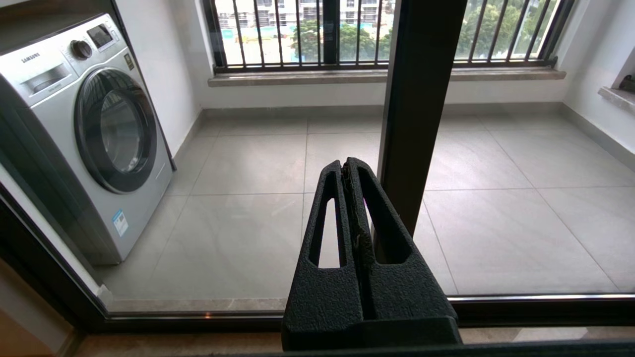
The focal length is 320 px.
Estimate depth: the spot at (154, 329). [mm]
1117
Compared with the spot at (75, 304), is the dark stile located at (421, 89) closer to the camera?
yes
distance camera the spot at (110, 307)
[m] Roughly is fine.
1.22
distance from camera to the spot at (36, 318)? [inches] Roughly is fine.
36
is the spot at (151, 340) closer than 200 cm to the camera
yes
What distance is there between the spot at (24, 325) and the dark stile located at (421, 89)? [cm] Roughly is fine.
119
